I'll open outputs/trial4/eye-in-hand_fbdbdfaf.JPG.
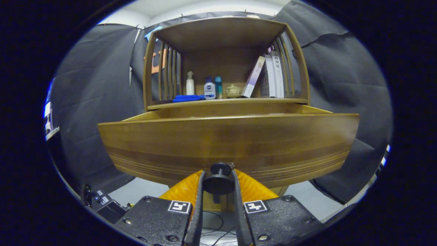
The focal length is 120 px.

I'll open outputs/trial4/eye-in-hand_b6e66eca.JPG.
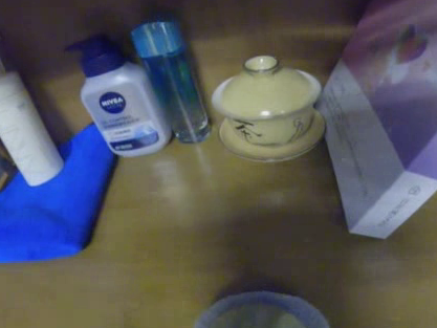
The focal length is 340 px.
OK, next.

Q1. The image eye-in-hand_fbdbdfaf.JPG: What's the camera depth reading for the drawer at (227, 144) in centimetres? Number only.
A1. 13.9

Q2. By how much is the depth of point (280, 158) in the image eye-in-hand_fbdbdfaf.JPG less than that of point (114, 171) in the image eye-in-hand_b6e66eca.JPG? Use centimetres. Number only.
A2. 17.3

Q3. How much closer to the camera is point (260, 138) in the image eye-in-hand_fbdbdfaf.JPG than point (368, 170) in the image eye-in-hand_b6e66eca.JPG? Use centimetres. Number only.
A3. 5.9

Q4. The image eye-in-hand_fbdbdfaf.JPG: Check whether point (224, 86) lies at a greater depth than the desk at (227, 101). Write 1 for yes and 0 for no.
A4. 1

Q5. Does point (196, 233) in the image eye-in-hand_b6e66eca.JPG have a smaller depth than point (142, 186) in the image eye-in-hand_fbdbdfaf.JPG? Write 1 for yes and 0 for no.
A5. 1

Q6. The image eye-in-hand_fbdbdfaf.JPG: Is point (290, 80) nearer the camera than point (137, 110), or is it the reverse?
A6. point (290, 80)

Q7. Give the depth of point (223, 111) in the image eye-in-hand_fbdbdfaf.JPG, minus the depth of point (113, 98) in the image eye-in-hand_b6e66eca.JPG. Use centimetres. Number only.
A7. 7.8

